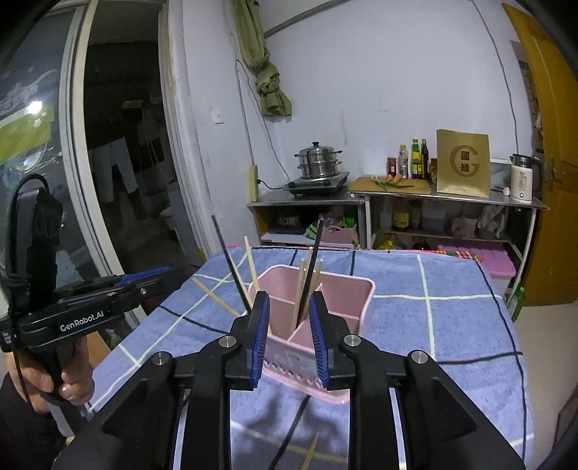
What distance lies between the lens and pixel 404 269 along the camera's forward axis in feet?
1.491

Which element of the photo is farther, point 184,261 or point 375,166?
point 184,261

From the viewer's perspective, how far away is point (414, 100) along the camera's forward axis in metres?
1.039

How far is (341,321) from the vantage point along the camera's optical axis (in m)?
0.093

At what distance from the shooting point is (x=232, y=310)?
1.317ft

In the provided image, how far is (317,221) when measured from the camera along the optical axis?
4.606 ft

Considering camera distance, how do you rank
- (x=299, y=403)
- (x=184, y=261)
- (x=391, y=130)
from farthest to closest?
(x=184, y=261) → (x=391, y=130) → (x=299, y=403)

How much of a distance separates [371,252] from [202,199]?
98.6 cm

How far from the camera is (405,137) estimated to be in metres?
1.189

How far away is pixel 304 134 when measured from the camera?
60.11 inches

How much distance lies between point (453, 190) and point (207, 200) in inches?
51.61

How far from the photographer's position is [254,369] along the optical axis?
2.73 inches

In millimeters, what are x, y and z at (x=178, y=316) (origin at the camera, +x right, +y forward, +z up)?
(-246, 442, -168)

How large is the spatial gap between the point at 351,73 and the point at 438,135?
0.804m

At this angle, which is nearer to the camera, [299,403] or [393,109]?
[299,403]

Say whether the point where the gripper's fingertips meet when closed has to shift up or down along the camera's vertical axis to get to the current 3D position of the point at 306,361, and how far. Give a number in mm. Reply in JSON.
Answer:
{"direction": "down", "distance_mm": 93}

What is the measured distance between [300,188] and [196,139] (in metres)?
0.655

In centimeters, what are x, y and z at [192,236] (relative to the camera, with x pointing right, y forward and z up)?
(-83.6, 183.6, 5.5)

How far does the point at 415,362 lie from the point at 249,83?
1.723 m

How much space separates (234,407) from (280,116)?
70.30 inches

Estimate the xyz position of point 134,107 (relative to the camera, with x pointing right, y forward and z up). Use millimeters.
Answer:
(-1997, 1971, 1763)

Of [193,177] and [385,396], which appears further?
[193,177]

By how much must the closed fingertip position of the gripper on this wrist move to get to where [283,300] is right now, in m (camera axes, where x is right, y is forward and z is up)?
(-0.006, 0.139, -0.035)

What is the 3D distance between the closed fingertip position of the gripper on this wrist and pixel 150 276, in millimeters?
116

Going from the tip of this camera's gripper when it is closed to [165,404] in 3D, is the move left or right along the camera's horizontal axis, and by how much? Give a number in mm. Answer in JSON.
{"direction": "left", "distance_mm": 39}

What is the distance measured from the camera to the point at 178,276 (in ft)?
0.556

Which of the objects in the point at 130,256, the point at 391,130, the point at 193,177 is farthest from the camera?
the point at 130,256
